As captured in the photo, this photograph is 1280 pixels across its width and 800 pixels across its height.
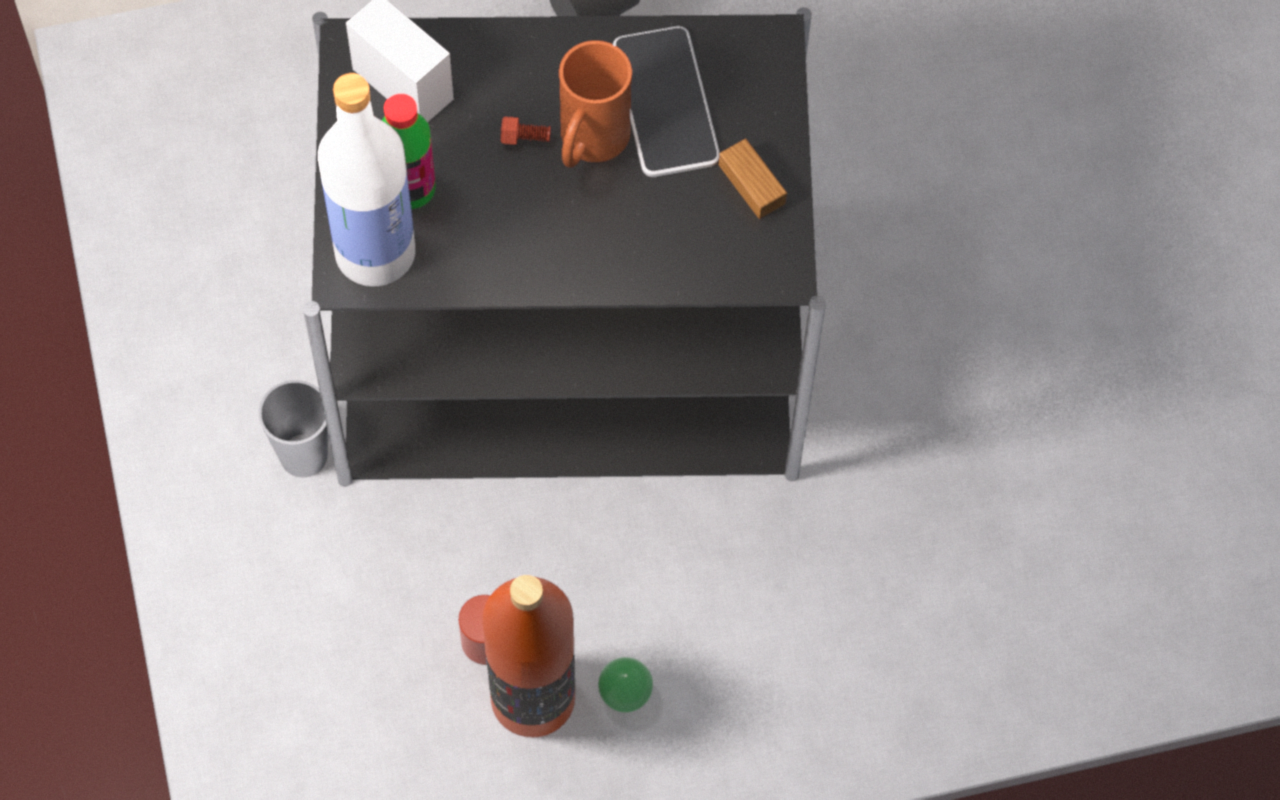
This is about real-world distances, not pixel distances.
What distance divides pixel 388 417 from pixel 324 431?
5.00 inches

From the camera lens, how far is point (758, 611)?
3.120 m

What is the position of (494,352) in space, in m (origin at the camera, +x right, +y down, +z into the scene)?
(-0.147, -0.048, 3.008)

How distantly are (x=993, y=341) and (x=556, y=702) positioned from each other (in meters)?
0.654

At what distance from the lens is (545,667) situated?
2.872 m

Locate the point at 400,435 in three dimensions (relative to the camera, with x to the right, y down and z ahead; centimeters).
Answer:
(-25.7, 3.8, 319.2)

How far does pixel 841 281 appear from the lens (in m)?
3.281

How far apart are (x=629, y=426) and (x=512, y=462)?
13.2 cm

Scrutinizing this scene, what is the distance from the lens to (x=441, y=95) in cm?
286.7

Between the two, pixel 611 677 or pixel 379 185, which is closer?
pixel 379 185

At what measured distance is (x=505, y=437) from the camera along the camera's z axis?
3.193 m

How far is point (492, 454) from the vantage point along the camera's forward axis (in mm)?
3184

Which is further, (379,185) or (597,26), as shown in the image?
(597,26)

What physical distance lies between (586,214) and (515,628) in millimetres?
400

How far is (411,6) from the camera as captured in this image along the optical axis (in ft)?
11.224

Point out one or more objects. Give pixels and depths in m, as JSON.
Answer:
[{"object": "ball", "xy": [625, 684], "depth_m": 3.026}, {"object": "block", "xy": [752, 178], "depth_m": 2.835}]

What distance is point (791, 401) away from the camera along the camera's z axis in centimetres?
322.0

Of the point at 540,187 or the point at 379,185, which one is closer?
the point at 379,185
